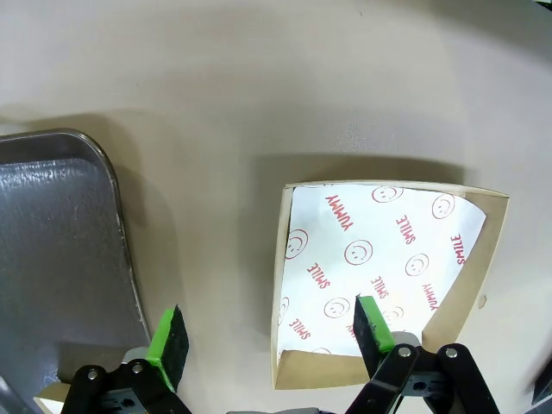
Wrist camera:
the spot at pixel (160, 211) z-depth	16.6 cm
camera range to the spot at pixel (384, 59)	14.1 cm
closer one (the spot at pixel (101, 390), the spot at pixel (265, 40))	the spot at pixel (101, 390)
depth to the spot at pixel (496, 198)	14.9 cm
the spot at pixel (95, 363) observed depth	20.7 cm
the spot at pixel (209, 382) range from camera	22.4 cm
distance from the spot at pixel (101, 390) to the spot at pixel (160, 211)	10.6 cm
